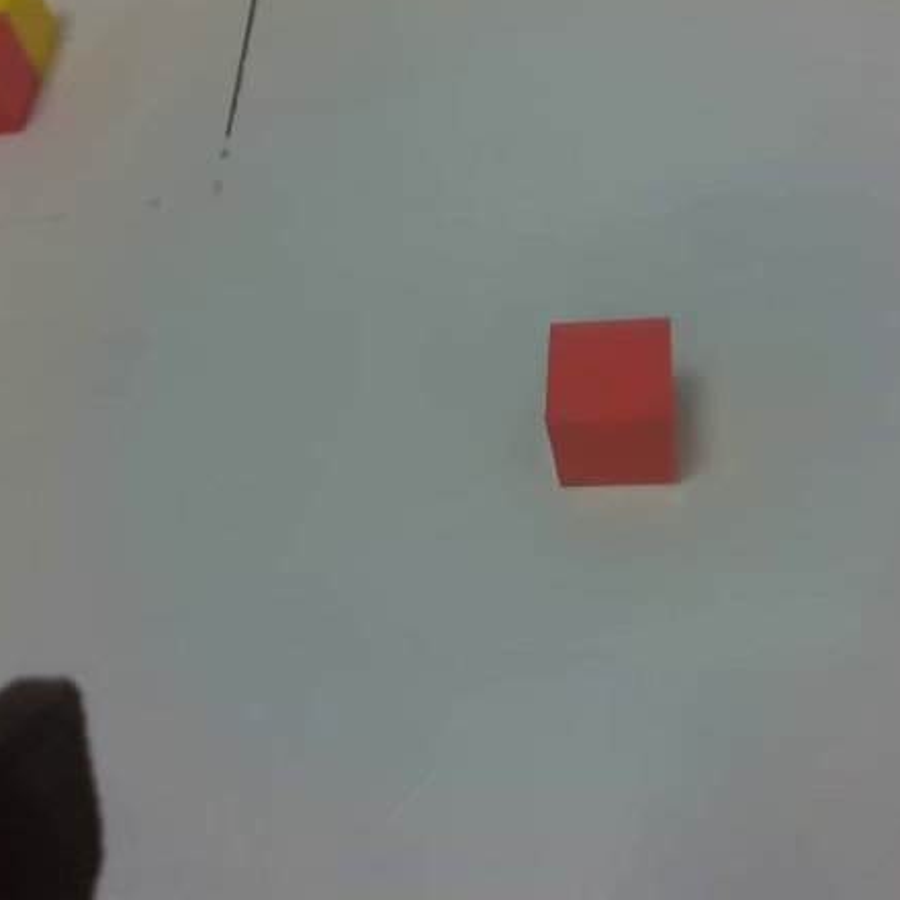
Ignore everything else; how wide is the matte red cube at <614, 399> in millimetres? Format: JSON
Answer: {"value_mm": 41}
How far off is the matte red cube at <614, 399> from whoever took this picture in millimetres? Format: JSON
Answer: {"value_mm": 396}
